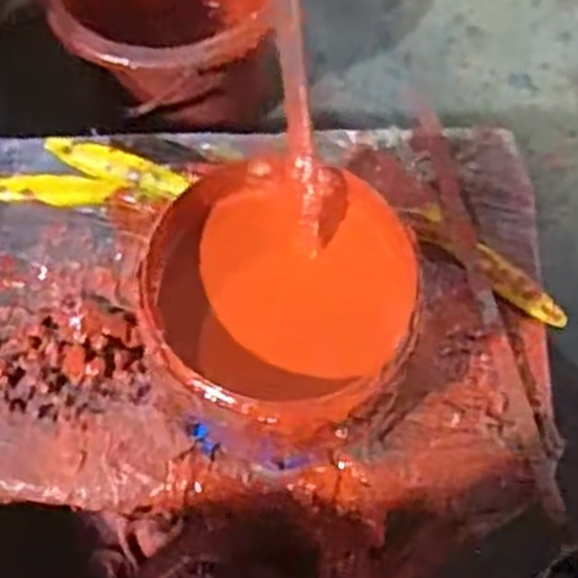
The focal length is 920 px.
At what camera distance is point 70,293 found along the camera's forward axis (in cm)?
60.2

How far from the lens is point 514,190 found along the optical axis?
638mm

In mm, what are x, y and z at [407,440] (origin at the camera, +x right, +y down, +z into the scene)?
(74, 95, 565)

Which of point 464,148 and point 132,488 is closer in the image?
point 132,488

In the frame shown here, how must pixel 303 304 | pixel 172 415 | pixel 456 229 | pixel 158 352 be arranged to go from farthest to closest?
pixel 456 229, pixel 172 415, pixel 303 304, pixel 158 352

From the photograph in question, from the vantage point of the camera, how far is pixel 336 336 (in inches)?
19.58

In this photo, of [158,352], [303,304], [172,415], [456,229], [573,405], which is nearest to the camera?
[158,352]

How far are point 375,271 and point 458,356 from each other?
0.105 metres

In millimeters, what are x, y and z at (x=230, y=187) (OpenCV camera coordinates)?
(-32, -53, 507)

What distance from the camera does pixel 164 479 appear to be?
0.541 meters

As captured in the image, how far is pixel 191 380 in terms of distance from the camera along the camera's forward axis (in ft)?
1.473

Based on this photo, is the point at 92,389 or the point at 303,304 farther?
the point at 92,389

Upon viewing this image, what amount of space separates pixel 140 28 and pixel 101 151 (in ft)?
0.929

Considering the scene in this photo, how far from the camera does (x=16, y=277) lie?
0.613m

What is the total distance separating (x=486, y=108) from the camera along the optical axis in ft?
2.956

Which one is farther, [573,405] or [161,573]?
[573,405]

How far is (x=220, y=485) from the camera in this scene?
1.782 ft

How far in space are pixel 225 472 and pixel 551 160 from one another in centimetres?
47.9

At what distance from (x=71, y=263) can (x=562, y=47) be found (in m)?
0.555

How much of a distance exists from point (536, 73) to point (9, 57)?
50.6 cm

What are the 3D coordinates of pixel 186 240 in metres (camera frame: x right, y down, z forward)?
(-0.055, -0.025, 0.500)

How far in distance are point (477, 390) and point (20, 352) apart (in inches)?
11.37

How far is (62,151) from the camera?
2.005 ft
